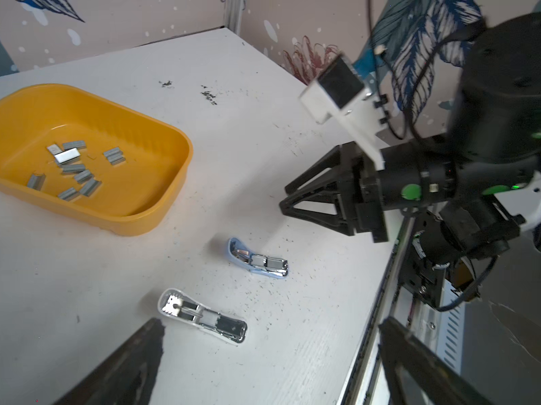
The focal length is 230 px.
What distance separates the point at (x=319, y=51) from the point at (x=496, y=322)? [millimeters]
approx. 691 millimetres
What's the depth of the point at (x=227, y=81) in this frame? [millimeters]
approx. 562 millimetres
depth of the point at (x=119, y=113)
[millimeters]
approx. 345 millimetres
